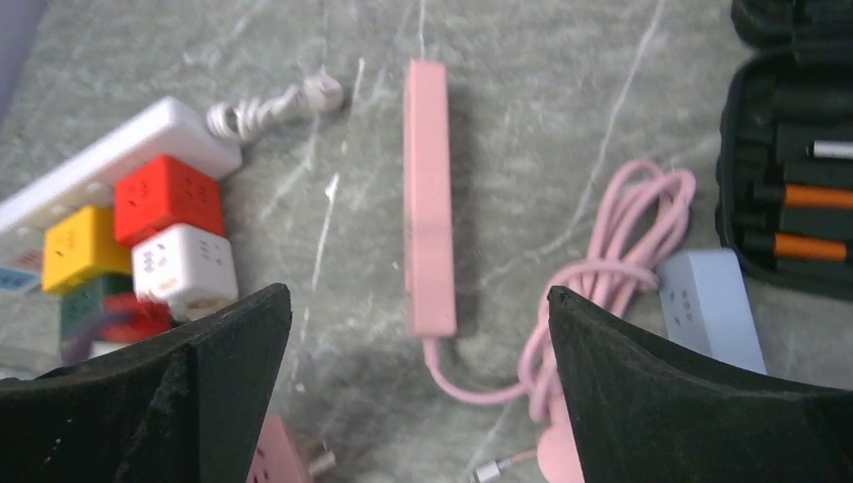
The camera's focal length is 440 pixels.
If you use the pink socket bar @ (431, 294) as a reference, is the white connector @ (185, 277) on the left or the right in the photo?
Left.
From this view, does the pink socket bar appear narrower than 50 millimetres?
Yes.
